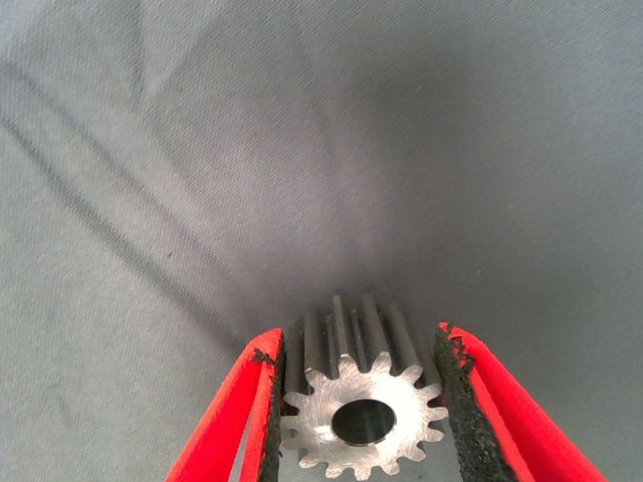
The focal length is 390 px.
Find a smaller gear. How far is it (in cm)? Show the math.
Pixel: (357, 403)
Opposite edges: (285, 383), (440, 392)
Size in pixels = sqrt((440 - 285)^2 + (392 - 383)^2) = 155 px
Actual size: about 3.4 cm
Distance = focal length * actual size / size in pixels = 390 * 3.4 / 155 = 8.6 cm
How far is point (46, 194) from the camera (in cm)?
9.4
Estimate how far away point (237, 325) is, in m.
0.111
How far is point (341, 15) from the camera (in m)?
0.091
